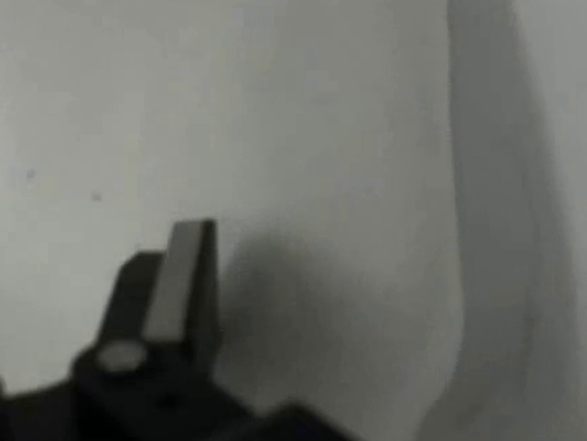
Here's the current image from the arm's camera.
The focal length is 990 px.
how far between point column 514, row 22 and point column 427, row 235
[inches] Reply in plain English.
Straight-line distance, point column 514, row 22 to point column 427, row 235: 1.8 in.
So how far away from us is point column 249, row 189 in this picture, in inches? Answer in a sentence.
As far as I can tell, point column 249, row 189 is 7.1 in from the camera.
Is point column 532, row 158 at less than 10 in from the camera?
Yes
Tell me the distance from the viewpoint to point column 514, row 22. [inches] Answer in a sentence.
Measured from the camera, point column 514, row 22 is 7.5 in away.
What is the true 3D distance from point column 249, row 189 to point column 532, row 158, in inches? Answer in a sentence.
The distance separating point column 249, row 189 and point column 532, row 158 is roughly 2.2 in.
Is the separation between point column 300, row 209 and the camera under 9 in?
Yes
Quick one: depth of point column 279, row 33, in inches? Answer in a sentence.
Along the camera's viewing axis, point column 279, row 33 is 7.2 in out.
